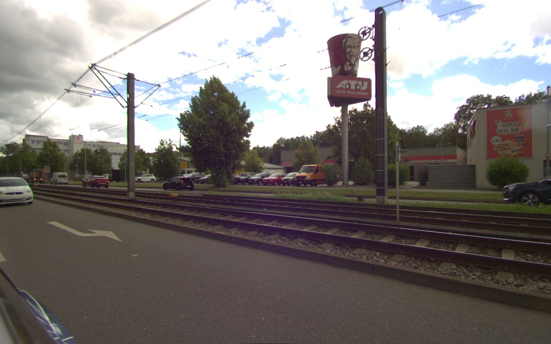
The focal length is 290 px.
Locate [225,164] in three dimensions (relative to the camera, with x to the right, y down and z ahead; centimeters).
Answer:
(-487, -68, 3076)

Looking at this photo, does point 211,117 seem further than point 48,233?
Yes

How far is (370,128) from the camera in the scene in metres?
31.6

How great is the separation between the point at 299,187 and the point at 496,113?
708 inches

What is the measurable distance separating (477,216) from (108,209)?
1327cm

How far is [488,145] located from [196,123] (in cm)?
2595

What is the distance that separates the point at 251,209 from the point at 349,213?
420 cm

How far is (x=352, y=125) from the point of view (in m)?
31.1

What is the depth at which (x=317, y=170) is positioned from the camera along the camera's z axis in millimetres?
29255

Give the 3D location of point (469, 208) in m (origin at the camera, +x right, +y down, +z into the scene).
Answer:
(6.16, 1.15, 8.92)

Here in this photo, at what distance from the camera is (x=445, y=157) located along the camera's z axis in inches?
2219

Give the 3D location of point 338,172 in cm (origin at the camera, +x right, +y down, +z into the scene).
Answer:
(642, 14, 2744)

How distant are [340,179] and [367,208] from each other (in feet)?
58.0

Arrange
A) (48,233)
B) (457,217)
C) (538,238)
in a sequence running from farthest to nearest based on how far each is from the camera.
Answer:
(457,217)
(48,233)
(538,238)

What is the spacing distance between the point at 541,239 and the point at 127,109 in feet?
62.2

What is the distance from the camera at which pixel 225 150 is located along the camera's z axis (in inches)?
1191

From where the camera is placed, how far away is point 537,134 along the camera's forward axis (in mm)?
22649

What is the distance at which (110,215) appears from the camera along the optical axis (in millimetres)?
10277

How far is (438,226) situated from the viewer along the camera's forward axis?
6.51 m

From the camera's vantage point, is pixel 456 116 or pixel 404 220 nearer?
pixel 404 220

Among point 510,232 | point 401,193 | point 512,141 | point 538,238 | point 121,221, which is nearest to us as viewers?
point 538,238

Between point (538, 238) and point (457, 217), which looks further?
point (457, 217)

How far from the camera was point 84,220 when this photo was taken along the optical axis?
984 centimetres
